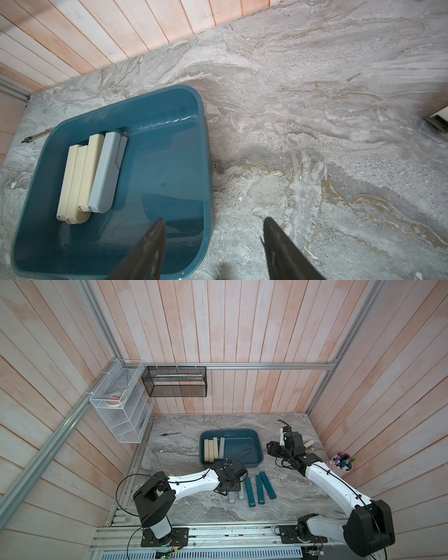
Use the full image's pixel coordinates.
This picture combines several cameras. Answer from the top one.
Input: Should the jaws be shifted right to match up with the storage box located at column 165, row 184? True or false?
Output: False
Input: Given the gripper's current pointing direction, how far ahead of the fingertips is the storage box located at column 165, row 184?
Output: 157 mm
